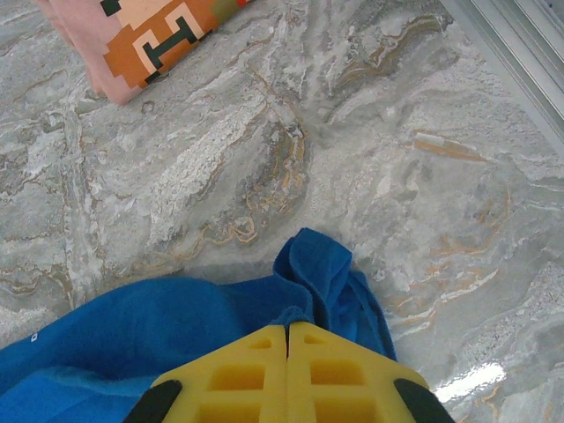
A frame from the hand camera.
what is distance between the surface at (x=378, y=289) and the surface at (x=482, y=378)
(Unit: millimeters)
88 millimeters

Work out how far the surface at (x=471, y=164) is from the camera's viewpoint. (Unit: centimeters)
23.4 centimeters

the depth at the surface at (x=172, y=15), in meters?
0.266 meters

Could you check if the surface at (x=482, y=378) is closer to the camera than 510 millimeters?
yes

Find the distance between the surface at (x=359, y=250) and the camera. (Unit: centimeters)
25.1 centimeters

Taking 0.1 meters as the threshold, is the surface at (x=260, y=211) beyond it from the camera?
yes

